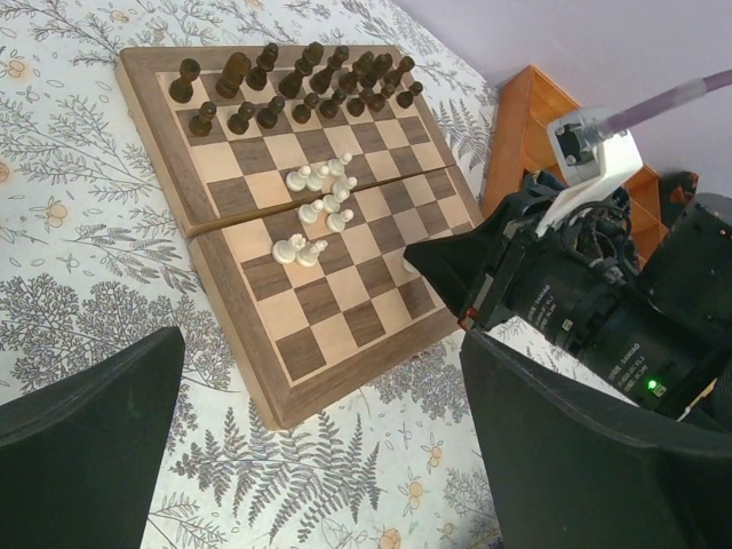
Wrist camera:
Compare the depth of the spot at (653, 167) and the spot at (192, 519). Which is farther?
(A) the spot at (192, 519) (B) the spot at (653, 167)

(B) the spot at (653, 167)

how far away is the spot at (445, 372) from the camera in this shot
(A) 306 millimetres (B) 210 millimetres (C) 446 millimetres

(C) 446 millimetres

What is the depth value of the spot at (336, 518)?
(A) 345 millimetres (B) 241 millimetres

(A) 345 millimetres

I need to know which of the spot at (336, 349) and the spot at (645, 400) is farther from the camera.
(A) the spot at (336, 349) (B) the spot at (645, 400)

(A) the spot at (336, 349)

